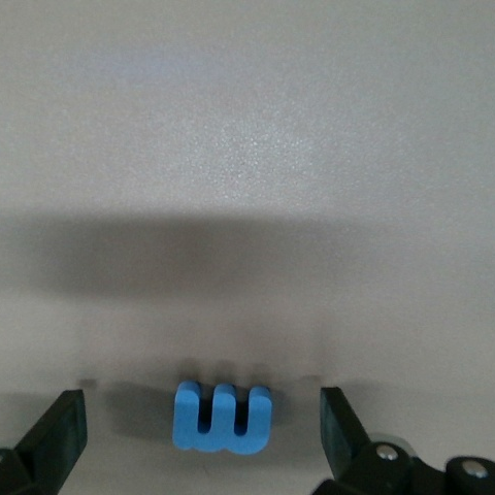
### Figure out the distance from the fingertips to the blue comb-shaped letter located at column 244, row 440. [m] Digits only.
0.03

